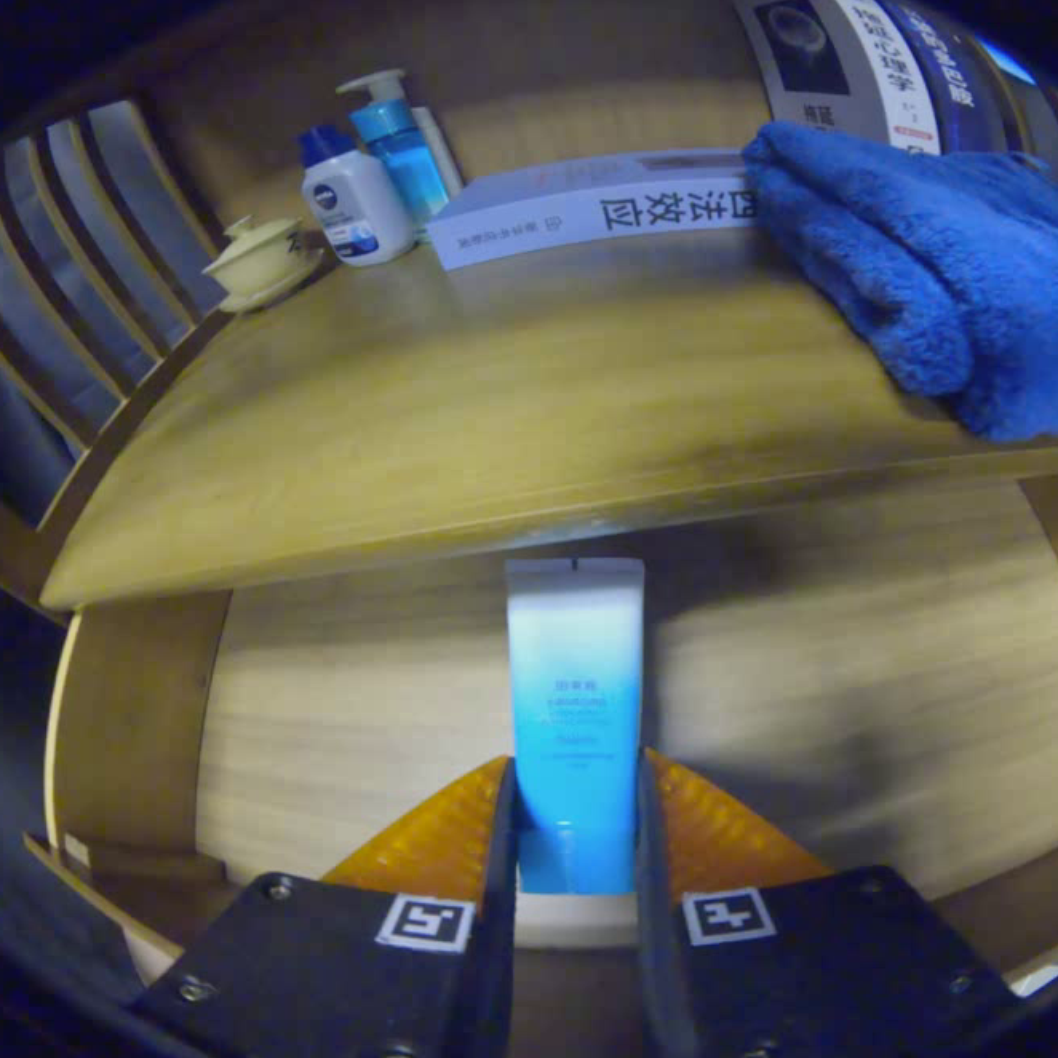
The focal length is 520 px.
The tube at pixel column 576, row 596 measures 32 mm across.
The tube at pixel column 576, row 596 sits 132 mm from the camera.
